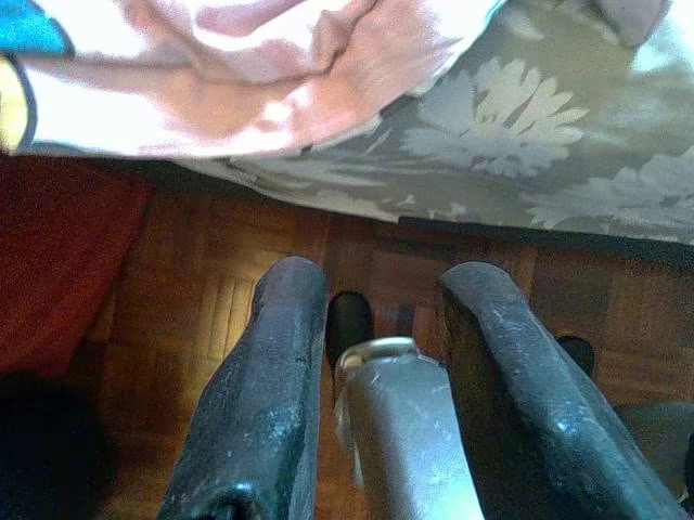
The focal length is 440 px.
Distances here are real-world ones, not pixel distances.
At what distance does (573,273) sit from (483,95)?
19.22 inches

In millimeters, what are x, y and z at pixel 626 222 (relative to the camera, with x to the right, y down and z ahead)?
(250, -32, 387)

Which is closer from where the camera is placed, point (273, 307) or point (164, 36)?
point (273, 307)

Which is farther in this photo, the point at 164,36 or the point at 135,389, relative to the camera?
the point at 135,389

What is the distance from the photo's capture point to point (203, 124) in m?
0.266

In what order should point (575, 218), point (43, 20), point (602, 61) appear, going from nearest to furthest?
point (43, 20)
point (602, 61)
point (575, 218)

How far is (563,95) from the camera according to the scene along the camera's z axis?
0.271 m

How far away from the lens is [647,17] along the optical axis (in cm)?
24.1

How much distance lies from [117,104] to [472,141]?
223 millimetres

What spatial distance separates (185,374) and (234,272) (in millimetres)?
172

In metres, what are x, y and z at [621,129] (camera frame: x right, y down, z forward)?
(0.178, -0.084, 0.280)

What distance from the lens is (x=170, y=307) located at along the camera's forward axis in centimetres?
66.7

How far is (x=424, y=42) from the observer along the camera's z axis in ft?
0.689

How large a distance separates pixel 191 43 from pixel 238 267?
1.478 feet

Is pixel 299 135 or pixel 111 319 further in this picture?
pixel 111 319

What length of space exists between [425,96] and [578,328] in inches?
21.17

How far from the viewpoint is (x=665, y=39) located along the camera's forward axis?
254 mm

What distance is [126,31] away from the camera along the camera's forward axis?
240 millimetres

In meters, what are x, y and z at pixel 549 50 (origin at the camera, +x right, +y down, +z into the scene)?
(0.121, -0.124, 0.258)

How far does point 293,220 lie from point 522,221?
0.348m

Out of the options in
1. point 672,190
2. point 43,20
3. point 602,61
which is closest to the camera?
point 43,20

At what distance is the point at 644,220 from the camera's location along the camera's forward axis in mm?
370

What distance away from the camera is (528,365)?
0.062 meters
